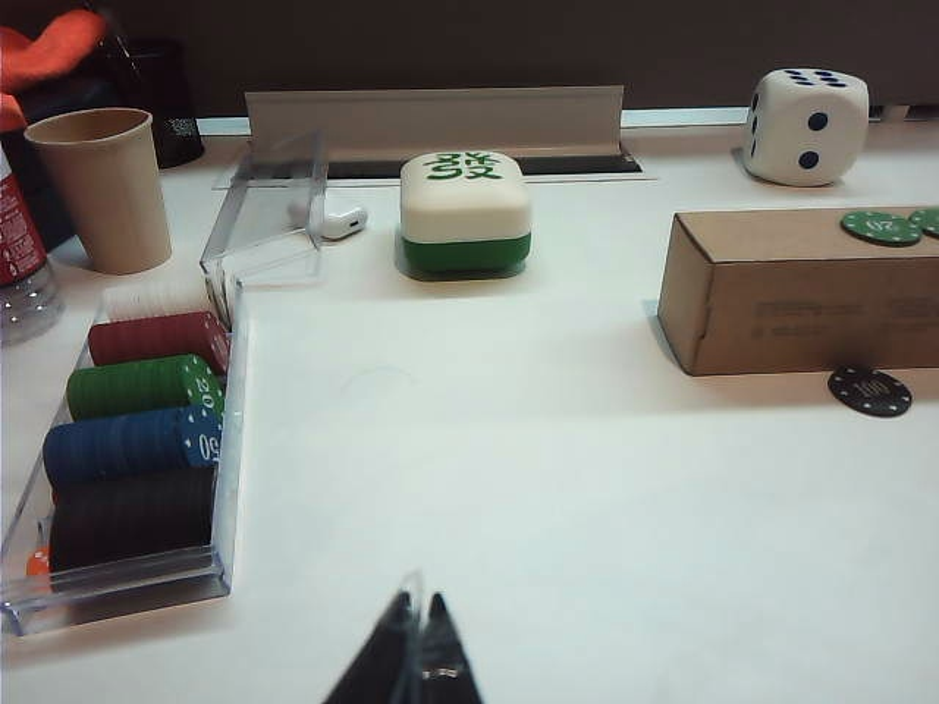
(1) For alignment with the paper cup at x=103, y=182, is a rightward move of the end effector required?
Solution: Nope.
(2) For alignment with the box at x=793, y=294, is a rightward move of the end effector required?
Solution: Yep.
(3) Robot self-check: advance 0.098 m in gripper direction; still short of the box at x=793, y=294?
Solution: Yep.
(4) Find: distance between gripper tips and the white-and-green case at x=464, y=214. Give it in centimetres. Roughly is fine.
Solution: 35
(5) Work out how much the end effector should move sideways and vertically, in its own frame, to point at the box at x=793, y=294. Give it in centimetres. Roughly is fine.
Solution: right by 16, down by 6
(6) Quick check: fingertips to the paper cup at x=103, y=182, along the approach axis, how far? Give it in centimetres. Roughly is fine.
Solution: 35
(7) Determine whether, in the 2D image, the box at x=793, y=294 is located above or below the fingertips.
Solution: Above.
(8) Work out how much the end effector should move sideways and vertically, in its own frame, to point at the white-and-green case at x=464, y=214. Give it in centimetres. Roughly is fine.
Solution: left by 1, down by 5
